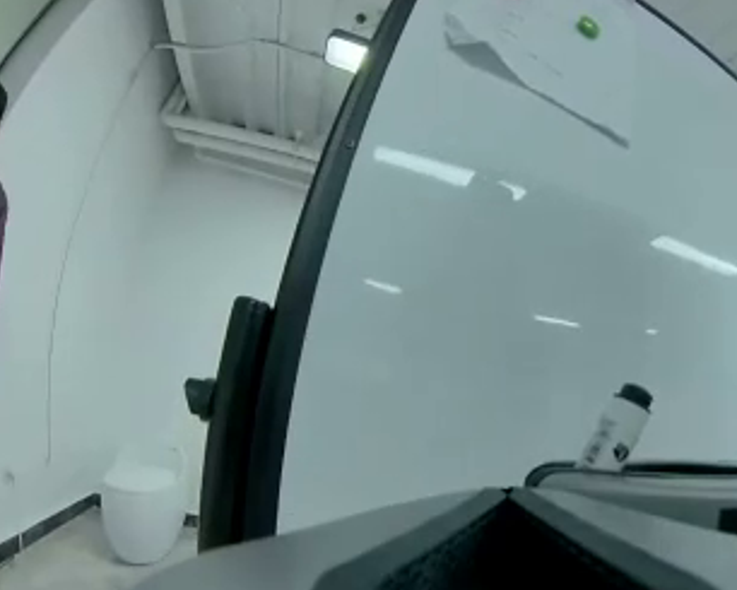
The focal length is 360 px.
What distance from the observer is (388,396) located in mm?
192

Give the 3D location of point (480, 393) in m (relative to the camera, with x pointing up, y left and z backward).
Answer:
(-0.057, -0.062, -0.197)

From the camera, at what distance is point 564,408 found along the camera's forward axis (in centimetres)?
19.9

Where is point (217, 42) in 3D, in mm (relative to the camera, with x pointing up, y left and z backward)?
(1483, 995, -2060)

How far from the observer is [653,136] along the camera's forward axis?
0.253m

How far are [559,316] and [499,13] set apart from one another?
0.263 meters

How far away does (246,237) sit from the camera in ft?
9.030

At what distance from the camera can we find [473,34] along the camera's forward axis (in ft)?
0.797

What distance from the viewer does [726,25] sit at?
0.830 metres

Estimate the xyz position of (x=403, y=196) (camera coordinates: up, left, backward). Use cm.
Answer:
(5.8, -1.9, -21.4)

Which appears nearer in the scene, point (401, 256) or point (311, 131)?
point (401, 256)

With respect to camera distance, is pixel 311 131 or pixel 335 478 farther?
pixel 311 131

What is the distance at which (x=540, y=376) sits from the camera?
0.202 m

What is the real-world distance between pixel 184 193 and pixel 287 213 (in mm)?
805

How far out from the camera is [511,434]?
0.193m

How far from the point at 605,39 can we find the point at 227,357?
0.419 m

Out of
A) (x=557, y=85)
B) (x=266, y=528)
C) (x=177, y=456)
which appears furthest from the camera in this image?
(x=177, y=456)

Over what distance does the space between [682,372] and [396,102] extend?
0.297 meters

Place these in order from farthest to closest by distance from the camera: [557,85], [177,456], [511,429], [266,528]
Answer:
[177,456] → [557,85] → [511,429] → [266,528]

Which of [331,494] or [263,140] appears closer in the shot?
[331,494]

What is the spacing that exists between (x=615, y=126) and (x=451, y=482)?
0.309 meters

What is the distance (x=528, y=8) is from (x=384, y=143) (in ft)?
0.704

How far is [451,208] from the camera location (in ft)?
0.710
